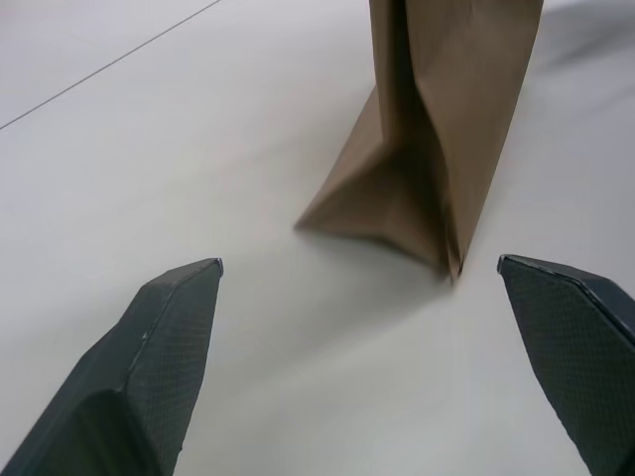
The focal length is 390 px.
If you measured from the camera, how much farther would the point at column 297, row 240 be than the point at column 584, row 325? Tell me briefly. Looks like 4.4 inches.
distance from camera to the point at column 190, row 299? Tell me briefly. Close to 3.1 inches.
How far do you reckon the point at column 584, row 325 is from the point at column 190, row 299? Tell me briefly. About 2.9 inches.
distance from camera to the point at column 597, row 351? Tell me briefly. Approximately 2.6 inches.
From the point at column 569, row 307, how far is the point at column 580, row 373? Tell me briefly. Roughly 0.5 inches in a straight line.
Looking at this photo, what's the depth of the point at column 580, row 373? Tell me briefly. It's 2.8 inches away.
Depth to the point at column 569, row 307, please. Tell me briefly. 2.9 inches, roughly.
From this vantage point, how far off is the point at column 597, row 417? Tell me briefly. Roughly 2.6 inches from the viewpoint.
